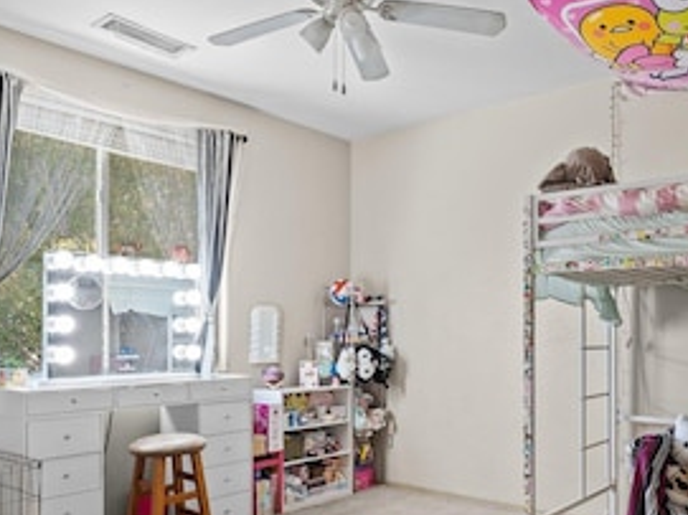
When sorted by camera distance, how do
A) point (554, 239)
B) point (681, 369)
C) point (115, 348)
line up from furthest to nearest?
1. point (115, 348)
2. point (681, 369)
3. point (554, 239)

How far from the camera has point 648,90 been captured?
12.3 ft

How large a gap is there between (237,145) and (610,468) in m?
3.18

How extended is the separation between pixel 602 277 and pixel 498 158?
1.50 metres

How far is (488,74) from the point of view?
13.3 ft

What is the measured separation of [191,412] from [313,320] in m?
1.42

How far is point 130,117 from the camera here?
4.37 metres

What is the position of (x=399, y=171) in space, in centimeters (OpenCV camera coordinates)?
(46, -63, 517)

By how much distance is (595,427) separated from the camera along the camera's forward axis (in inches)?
152

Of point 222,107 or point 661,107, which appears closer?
point 661,107

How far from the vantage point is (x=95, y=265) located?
4.21 meters

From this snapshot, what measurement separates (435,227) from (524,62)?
4.64 ft

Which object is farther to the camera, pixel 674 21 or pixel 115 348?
pixel 115 348

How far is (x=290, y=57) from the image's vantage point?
156 inches

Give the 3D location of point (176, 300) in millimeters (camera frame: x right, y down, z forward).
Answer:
(-1035, 303, 4565)

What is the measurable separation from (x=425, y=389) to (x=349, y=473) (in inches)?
31.8

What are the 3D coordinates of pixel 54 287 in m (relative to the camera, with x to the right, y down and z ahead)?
(-1.56, 0.20, 4.05)

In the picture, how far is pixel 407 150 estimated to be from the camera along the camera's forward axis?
5.13 m

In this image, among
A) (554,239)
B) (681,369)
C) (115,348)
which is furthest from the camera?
(115,348)

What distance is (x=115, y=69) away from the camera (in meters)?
4.32

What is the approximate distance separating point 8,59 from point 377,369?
2833 mm

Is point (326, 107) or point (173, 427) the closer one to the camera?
point (173, 427)

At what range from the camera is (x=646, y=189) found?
259 cm
